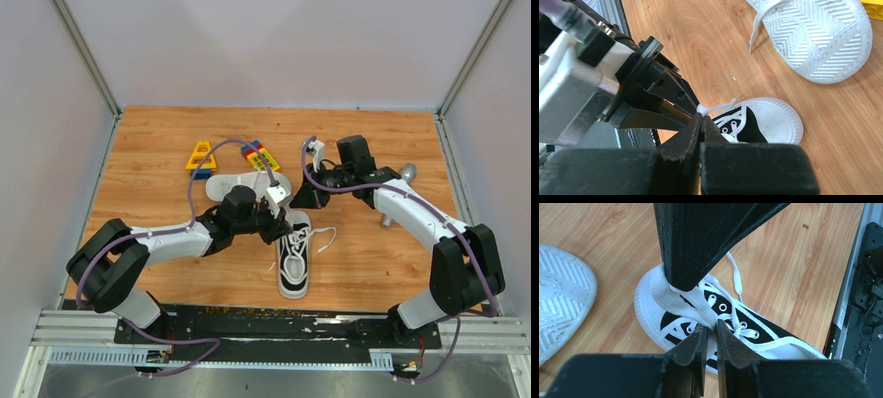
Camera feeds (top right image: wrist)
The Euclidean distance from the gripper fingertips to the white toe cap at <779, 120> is 122 mm.
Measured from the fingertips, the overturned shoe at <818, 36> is 166 mm away.
